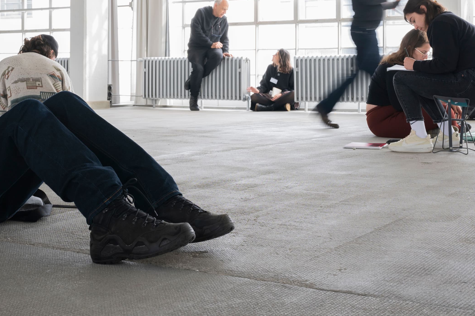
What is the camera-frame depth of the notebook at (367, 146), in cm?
514.8
